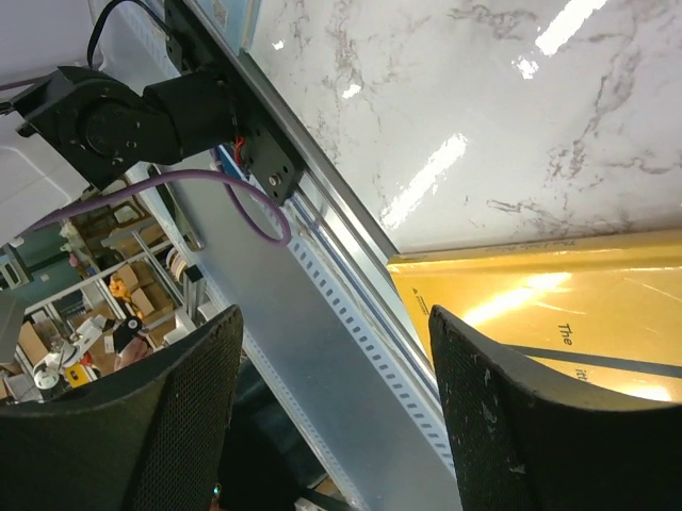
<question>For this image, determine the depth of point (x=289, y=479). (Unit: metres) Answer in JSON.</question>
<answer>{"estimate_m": 0.96}</answer>
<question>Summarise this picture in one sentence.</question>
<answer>Two black gripper fingers reach over the metal-framed edge of a white marble-patterned surface with a shiny yellow book on it, while a cluttered room with cardboard boxes shows in the background.</answer>
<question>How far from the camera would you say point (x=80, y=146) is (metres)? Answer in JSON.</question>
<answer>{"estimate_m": 0.28}</answer>
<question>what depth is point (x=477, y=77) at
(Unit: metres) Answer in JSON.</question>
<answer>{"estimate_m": 0.19}</answer>
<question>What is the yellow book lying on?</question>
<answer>A white marble-patterned surface</answer>
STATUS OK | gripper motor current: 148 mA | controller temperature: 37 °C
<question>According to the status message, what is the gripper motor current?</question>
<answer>The gripper motor current is 148 mA.</answer>
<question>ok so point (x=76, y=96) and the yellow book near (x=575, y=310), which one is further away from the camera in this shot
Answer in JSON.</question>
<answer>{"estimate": "point (x=76, y=96)"}</answer>
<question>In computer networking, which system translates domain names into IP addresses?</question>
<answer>DNS (Domain Name System)</answer>
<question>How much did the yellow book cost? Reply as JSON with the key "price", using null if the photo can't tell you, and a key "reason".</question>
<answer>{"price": null, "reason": "The photo doesn't show what the book cost."}</answer>
